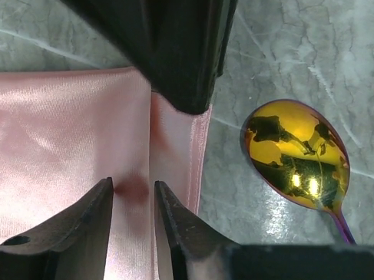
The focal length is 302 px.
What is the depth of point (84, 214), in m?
0.10
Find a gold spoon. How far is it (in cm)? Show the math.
Position in the image: (296, 154)
Opposite edges: (284, 197), (341, 140)
Size in the image = √((341 − 284)² + (197 − 140)²) = 81 px
Actual size ≈ 3.6 cm
Distance = focal length × actual size / size in the image = 302 × 3.6 / 81 = 13.4 cm
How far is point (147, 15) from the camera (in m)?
0.10
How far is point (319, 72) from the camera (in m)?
0.14
